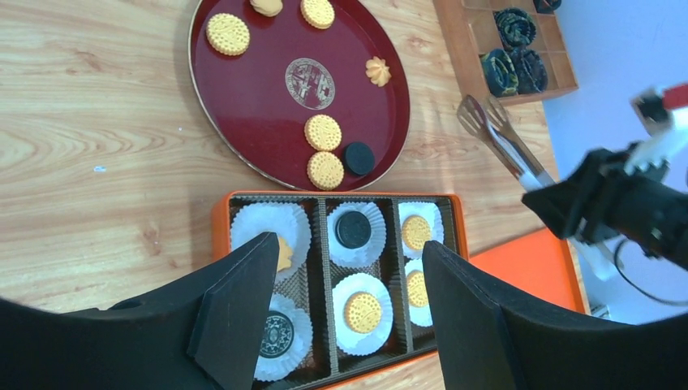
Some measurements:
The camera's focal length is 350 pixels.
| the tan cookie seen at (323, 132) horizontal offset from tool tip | left: 38 millimeters |
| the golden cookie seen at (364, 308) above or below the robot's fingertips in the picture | below |
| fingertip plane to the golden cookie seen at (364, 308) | 90 millimeters |
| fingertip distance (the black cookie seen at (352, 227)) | 288 millimeters |
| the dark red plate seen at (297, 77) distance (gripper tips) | 350 millimeters |
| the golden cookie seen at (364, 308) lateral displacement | right: 17 millimeters |
